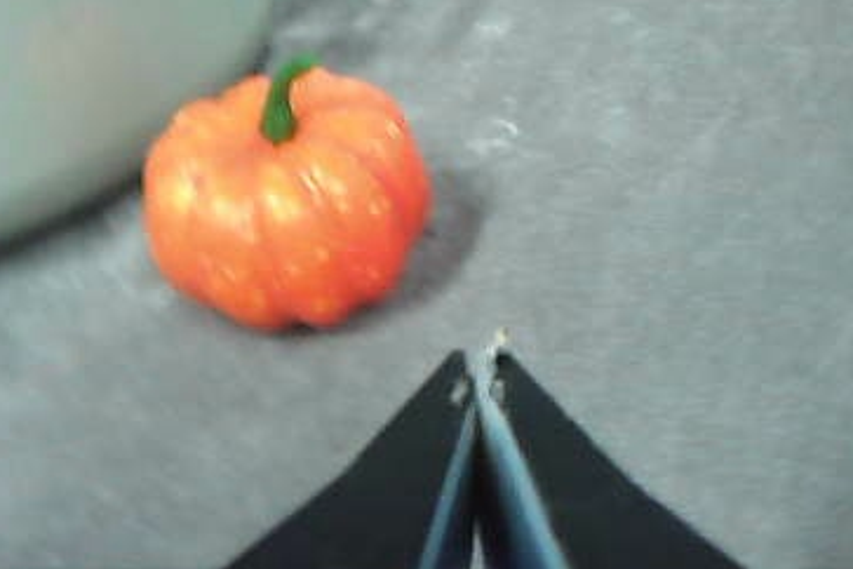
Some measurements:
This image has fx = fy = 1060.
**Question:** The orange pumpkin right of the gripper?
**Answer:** No.

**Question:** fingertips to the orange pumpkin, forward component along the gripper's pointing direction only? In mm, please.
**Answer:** 149

